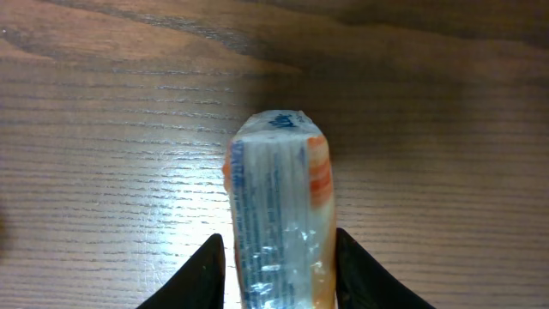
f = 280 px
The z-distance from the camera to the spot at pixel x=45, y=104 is 0.117 m.
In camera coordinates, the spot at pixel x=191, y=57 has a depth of 0.113 m.
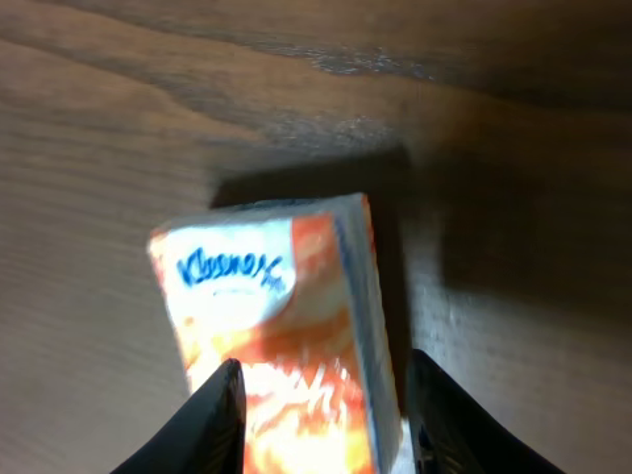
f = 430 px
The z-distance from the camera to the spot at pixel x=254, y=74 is 0.114 m.
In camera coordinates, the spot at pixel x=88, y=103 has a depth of 0.134 m.
